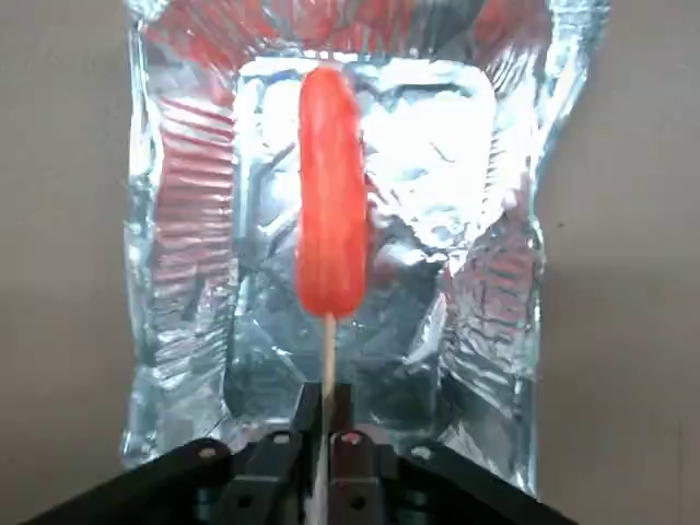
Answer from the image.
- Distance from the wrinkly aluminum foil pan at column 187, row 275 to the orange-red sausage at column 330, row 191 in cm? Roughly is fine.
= 6
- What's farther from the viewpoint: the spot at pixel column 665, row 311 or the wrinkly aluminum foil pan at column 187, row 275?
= spot at pixel column 665, row 311
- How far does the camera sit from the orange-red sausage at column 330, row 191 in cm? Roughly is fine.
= 16
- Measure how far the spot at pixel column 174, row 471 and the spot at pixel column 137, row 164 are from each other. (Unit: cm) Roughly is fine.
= 10
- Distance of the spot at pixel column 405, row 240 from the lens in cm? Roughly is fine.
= 19
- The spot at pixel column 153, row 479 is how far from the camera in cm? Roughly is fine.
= 9
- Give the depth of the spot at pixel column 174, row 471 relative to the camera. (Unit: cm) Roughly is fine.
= 10
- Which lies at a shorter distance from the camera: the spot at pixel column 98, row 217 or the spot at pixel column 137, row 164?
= spot at pixel column 137, row 164
